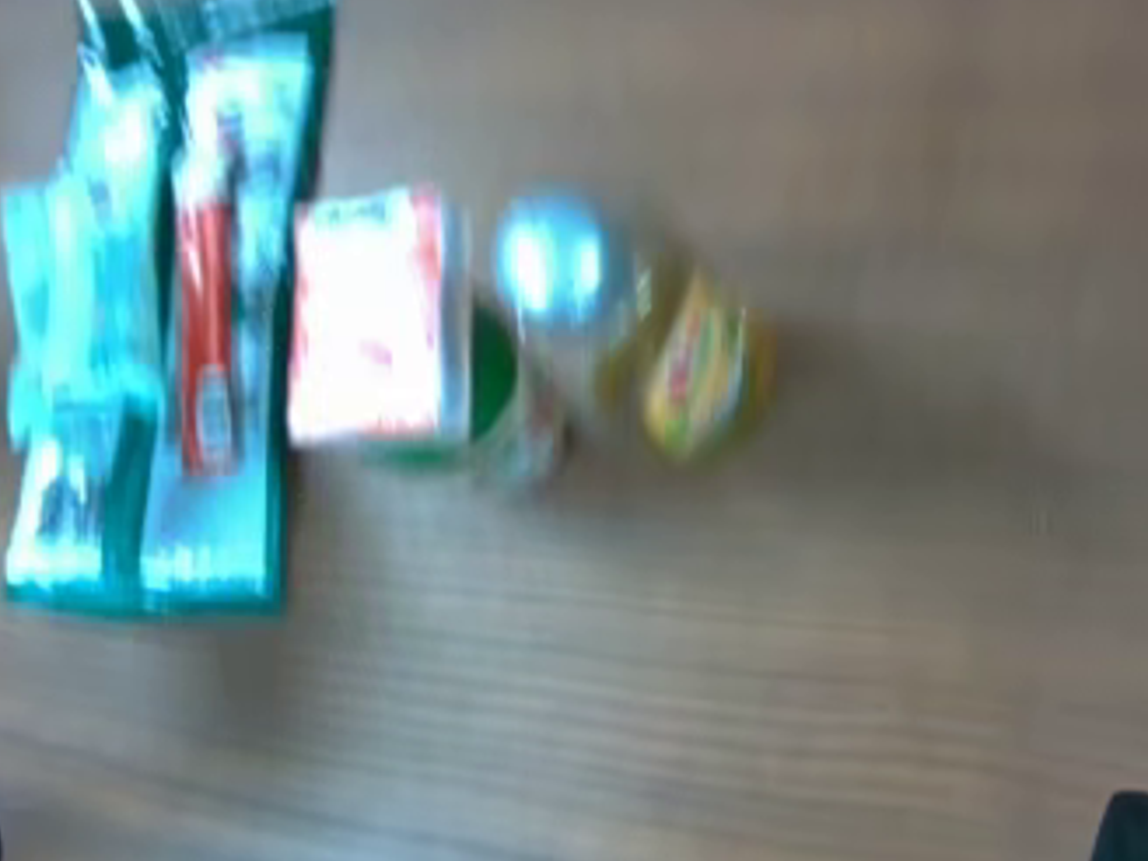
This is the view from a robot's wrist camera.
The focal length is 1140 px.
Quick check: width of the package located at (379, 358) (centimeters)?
~5 cm.
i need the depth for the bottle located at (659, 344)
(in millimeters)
~316 mm.
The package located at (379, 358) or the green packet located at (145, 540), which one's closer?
The package.
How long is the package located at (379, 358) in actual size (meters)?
~0.08 m.
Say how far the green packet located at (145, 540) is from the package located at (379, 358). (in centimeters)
~20 cm.
